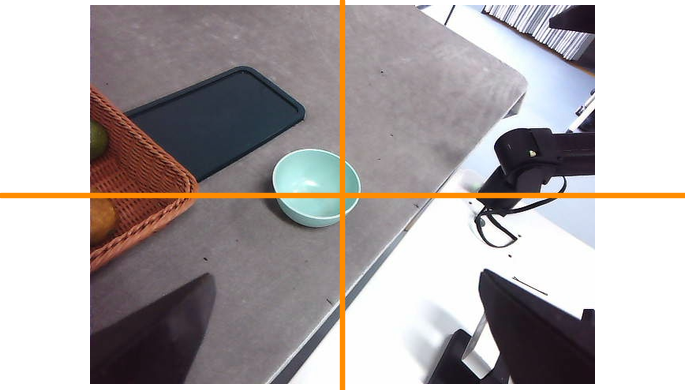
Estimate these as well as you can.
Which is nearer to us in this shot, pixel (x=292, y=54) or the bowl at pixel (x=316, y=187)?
The bowl at pixel (x=316, y=187)

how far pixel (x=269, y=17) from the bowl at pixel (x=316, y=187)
Around 49.5cm

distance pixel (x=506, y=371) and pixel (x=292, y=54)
Around 66.7cm

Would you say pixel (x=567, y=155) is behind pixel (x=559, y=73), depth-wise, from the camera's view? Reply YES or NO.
NO

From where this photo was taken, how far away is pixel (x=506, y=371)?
Around 40.0cm

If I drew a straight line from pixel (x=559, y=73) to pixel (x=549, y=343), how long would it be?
Around 346.6cm

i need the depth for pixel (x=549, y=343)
Around 8.5cm

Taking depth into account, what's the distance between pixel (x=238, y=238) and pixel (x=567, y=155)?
Around 45.4cm

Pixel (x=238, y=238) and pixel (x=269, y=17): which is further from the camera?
Pixel (x=269, y=17)

